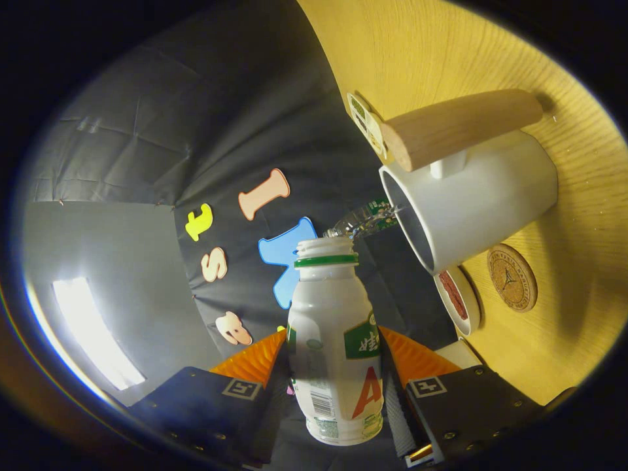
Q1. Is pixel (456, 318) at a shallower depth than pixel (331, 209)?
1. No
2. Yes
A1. 2

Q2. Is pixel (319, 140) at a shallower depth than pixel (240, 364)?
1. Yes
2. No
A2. 2

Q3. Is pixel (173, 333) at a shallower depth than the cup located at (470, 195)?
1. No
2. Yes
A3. 1

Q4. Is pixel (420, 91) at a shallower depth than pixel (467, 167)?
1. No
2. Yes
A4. 1

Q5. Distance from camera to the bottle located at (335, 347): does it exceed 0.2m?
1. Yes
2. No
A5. 2

